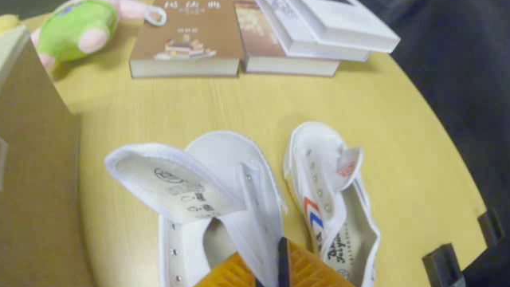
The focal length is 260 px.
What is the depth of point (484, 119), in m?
0.695
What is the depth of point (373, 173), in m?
0.365
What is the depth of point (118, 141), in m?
0.285
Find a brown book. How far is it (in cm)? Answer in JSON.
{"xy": [192, 48], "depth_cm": 35.6}
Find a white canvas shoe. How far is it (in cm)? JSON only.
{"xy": [319, 161], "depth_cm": 27.4}
